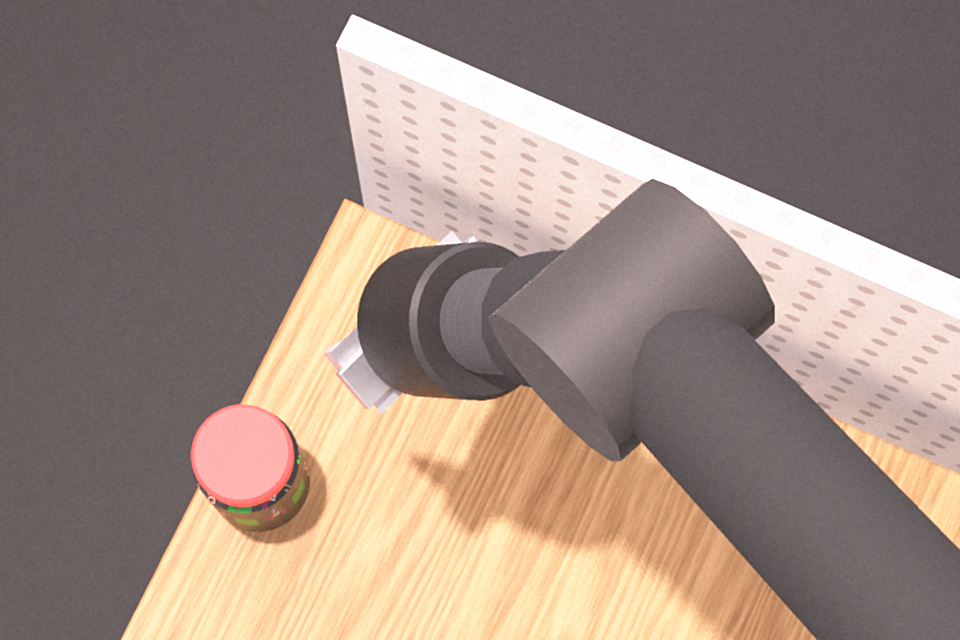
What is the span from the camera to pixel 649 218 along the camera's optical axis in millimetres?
713

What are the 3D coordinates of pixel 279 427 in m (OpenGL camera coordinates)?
(-0.111, -0.060, -1.048)

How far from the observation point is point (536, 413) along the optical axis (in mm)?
1152

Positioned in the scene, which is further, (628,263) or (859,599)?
(628,263)

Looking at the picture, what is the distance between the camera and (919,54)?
191.7 centimetres

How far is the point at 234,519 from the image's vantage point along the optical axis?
1.089 metres

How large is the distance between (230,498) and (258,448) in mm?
32

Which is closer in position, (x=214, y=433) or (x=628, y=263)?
(x=628, y=263)

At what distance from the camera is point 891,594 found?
0.624 meters

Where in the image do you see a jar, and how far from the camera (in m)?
(250, 468), 1.042 m

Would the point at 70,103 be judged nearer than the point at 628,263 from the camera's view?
No

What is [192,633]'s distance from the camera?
1117 millimetres

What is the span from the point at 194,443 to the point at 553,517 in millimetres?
227

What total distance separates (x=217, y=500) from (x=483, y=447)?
176 mm

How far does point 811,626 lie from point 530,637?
1.582 ft

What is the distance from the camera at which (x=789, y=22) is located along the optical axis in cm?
192.5

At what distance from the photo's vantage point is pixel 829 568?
638 millimetres

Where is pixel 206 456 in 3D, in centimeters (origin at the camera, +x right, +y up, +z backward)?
(-15.1, -7.6, -104.3)
